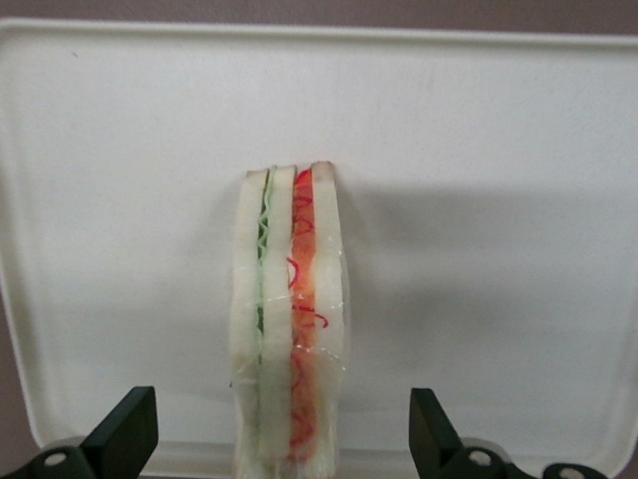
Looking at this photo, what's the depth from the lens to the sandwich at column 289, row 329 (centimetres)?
16.2

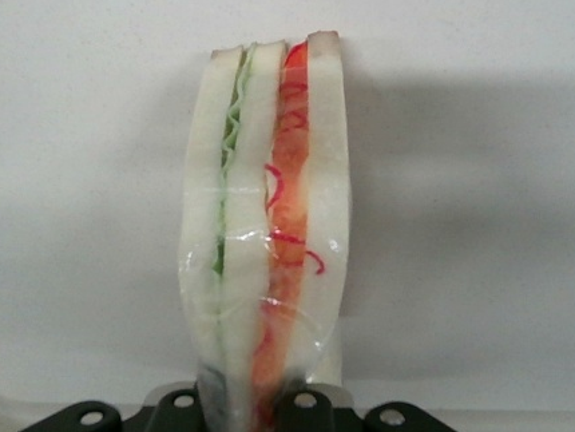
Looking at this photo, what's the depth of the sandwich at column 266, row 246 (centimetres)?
13.8

